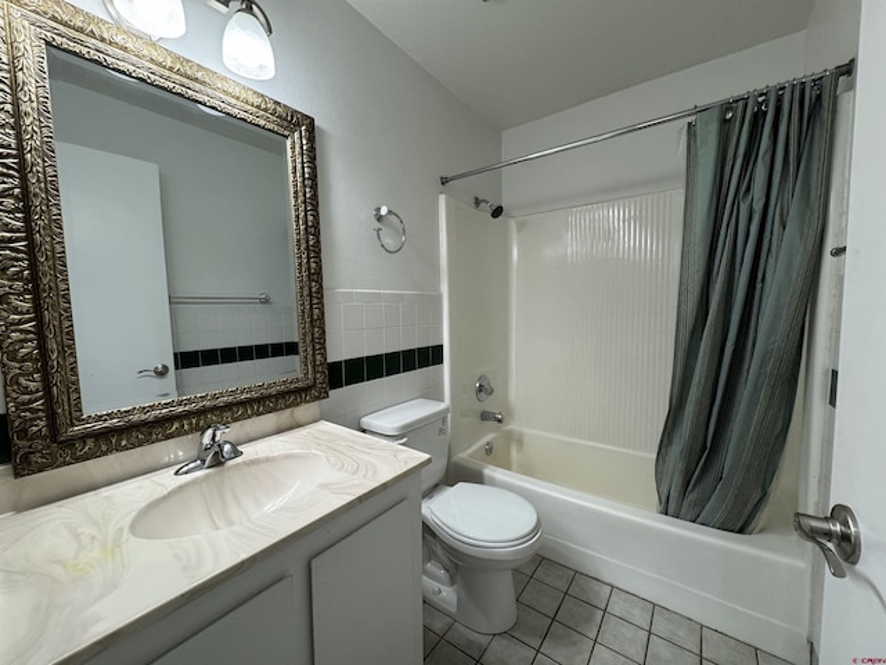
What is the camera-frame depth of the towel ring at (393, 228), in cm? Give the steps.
Edges: (384, 205), (396, 254)
True span parallel to the image plane ≈ 21.5 cm
Span in pixels = sqrt((396 - 384)^2 + (254 - 205)^2) = 50 px
Focal length ≈ 340 px
Depth = focal length * true span / span in pixels = 340 * 21.5 / 50 = 146.2 cm
